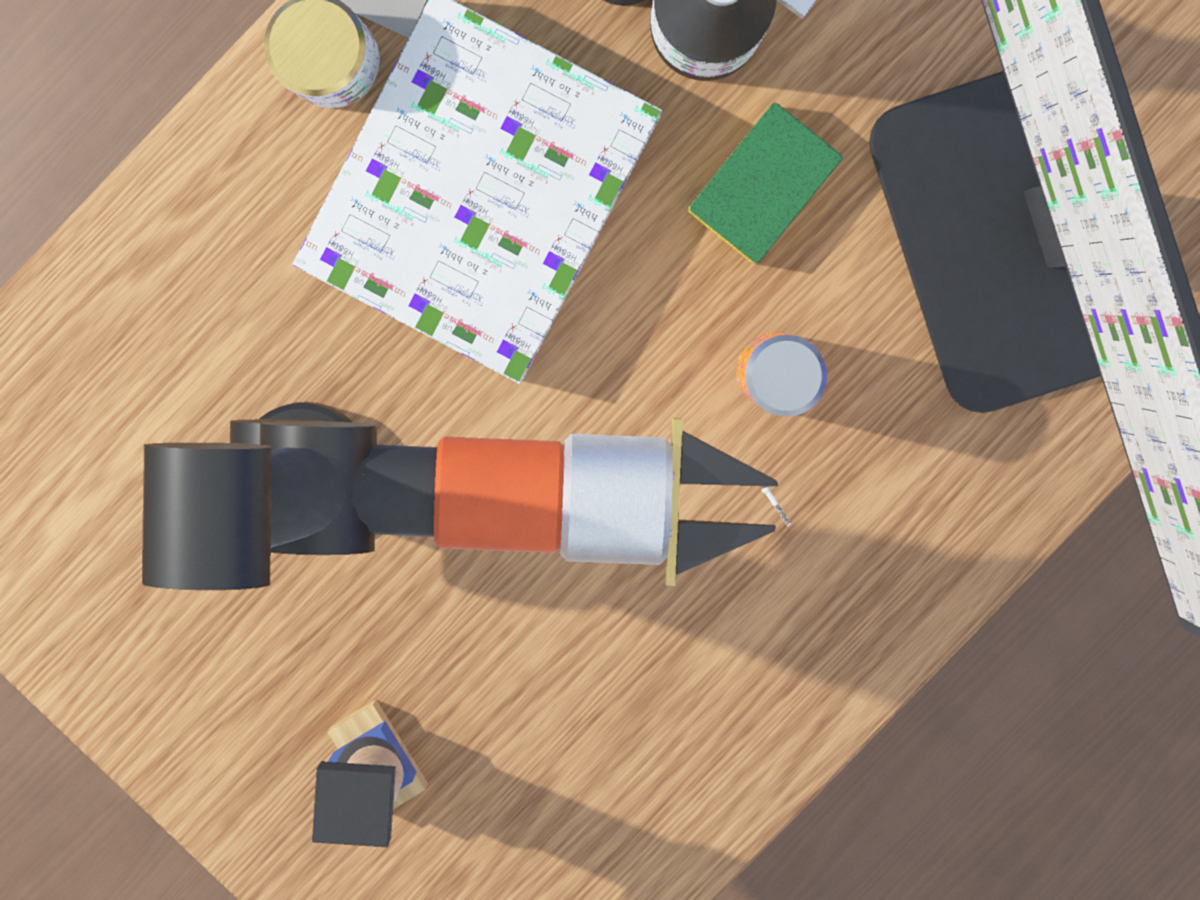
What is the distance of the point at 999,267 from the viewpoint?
6.544 ft

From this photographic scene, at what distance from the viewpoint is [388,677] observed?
2.020m

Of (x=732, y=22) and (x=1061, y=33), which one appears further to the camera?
(x=732, y=22)

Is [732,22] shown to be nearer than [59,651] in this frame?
Yes

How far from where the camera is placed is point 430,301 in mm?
1944

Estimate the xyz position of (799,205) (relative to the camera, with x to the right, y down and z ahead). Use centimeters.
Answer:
(13.5, -16.5, 196.7)

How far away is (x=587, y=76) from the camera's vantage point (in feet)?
6.354

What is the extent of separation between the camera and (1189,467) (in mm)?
1649

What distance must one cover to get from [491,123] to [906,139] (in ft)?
0.941

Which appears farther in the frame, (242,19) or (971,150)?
(242,19)

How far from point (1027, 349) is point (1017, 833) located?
83.9 cm

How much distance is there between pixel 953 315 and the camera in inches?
78.59

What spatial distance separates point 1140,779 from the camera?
271.1cm

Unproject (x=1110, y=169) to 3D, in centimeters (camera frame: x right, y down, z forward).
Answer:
(28.0, -15.4, 159.3)

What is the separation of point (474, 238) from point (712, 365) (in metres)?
0.193

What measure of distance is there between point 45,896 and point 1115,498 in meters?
1.064

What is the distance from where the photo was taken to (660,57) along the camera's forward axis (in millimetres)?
1997
